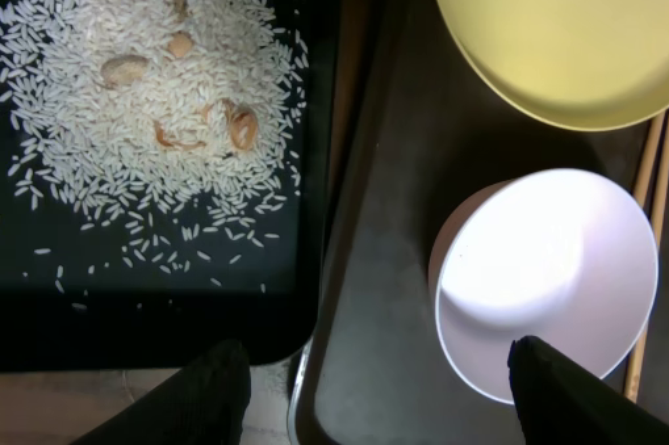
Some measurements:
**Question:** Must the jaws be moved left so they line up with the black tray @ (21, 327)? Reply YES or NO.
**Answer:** YES.

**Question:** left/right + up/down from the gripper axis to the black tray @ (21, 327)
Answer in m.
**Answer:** 0.161 meters to the left, 0.061 meters down.

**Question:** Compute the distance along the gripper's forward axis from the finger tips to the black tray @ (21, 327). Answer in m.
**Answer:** 0.078 meters.

